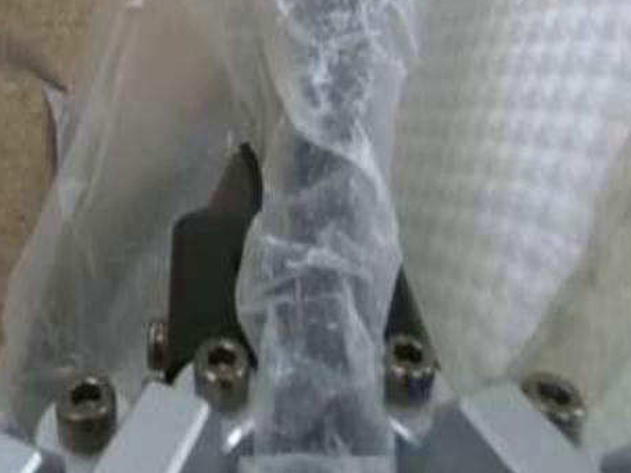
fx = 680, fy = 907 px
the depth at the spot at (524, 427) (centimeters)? 9.3cm from the camera.
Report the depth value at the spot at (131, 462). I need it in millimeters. Around 81mm.
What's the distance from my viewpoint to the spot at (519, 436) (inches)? Its depth is about 3.6in.
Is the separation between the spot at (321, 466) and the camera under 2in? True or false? False.
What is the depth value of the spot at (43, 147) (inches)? The spot at (43, 147) sits about 13.4in away.
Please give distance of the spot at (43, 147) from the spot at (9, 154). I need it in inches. My estimate is 0.7in.
